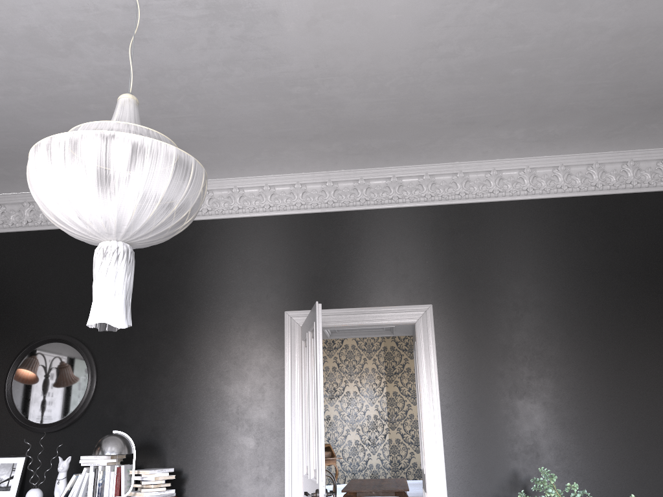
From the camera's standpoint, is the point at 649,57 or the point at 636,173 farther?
the point at 636,173

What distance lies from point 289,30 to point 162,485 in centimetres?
375

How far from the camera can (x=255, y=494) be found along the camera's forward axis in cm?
504

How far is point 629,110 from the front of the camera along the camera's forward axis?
4.77 metres

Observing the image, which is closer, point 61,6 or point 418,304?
point 61,6

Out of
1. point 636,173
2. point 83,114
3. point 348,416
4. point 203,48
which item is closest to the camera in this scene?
point 203,48

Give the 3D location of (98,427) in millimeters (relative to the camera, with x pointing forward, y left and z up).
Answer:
(5351, 2176, -1562)

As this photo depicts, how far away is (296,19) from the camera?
3.62 metres

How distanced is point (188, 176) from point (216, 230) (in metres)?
3.33

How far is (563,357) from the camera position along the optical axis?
16.7ft

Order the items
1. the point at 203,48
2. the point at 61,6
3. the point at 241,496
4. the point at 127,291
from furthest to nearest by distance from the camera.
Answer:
the point at 241,496 → the point at 203,48 → the point at 61,6 → the point at 127,291

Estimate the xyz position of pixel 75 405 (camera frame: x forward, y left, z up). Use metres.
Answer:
(5.40, 2.41, -1.37)

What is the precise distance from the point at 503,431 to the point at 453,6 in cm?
345

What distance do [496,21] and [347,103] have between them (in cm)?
131

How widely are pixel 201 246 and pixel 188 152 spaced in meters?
0.99

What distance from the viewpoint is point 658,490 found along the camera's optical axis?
15.5 feet

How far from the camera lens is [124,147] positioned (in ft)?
7.61

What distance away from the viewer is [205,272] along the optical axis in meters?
5.68

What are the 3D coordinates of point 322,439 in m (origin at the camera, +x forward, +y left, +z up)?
(4.13, 0.06, -1.29)

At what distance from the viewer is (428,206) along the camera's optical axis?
18.5ft

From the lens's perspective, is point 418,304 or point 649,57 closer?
point 649,57

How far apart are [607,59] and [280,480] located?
4258 millimetres

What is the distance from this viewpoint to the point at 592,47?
396 cm
